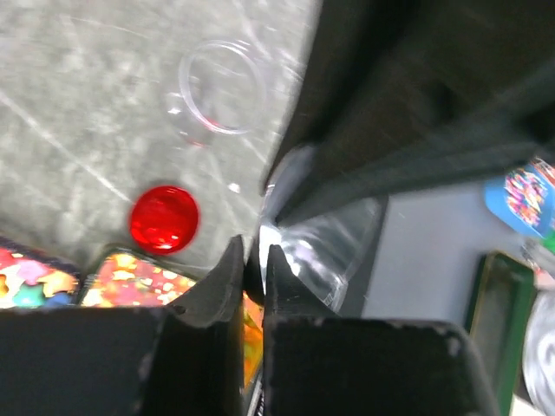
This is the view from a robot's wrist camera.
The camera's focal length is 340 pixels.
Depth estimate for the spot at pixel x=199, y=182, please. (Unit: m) It's roughly 0.343m from the lens.
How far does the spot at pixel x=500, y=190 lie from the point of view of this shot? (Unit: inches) I'd estimate 22.1in.
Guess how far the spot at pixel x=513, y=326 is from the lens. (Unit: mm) I'd say 647mm.
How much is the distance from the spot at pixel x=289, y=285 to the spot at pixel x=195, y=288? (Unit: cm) Around 2.6cm, point to point.
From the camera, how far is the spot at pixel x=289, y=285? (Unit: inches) I'd say 3.8in.
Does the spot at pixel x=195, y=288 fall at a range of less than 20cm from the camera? Yes
